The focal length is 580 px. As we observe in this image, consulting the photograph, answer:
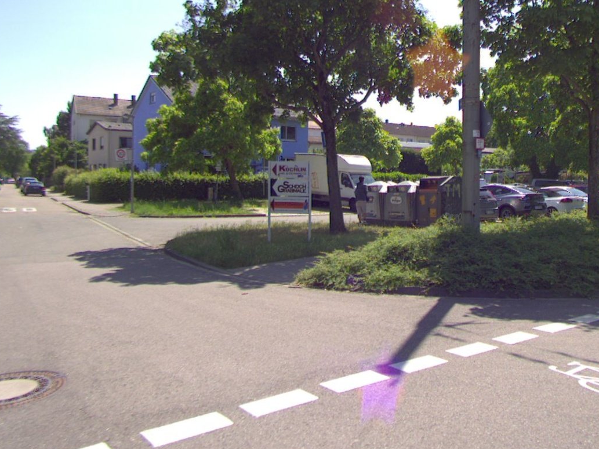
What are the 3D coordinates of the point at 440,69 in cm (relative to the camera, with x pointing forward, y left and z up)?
(1561, -396, 418)

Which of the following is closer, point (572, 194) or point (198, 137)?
point (572, 194)

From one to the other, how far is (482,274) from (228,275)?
14.1ft

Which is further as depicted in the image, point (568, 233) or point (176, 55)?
point (176, 55)

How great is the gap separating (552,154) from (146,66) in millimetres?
48287

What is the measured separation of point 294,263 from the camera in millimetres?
10865

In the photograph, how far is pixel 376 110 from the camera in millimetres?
40372

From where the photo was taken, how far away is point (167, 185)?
124 feet

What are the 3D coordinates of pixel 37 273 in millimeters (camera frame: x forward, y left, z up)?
(10346, 4364, -764)

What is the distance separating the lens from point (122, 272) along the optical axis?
10.3m

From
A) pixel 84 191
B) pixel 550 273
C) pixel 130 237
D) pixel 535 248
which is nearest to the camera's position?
pixel 550 273

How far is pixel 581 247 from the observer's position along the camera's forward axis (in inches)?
345

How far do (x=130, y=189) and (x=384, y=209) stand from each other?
21.9 meters

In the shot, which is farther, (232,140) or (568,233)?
(232,140)

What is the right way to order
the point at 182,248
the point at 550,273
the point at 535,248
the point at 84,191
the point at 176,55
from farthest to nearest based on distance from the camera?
the point at 84,191 > the point at 176,55 > the point at 182,248 > the point at 535,248 > the point at 550,273

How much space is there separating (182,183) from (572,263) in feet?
105

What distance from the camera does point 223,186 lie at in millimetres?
39480

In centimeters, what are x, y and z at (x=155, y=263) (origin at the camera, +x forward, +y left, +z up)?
(1164, 276, -70)

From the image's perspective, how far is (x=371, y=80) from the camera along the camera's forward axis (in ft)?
58.4

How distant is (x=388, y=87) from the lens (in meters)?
18.3

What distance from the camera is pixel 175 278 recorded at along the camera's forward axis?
31.7 ft

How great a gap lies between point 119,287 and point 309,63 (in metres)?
9.84

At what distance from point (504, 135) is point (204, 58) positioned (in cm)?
4153
